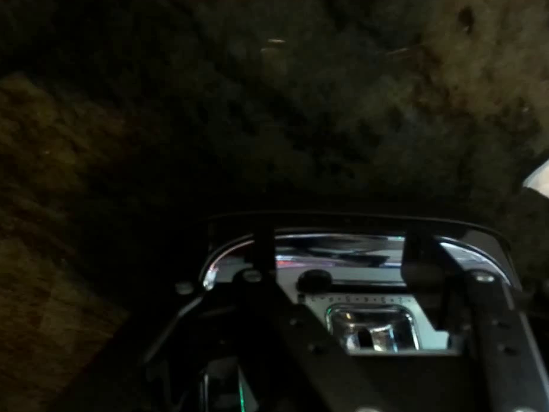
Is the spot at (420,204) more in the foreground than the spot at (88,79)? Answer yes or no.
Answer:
No.
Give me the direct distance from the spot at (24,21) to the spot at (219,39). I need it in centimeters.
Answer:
6.7 cm.
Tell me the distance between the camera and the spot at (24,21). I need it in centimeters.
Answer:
14.7 cm.
